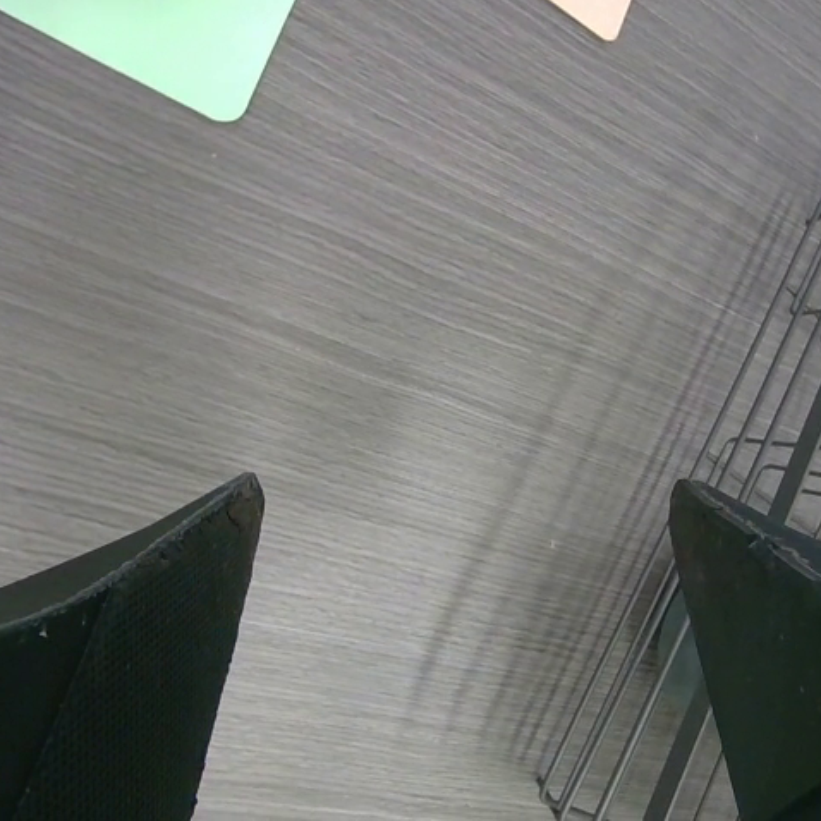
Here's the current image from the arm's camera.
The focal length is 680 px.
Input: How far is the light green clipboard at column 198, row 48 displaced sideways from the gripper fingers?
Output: 11.3 centimeters to the left
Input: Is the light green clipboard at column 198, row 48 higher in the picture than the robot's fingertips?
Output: yes
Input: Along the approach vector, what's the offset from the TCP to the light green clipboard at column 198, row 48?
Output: 20.8 centimeters
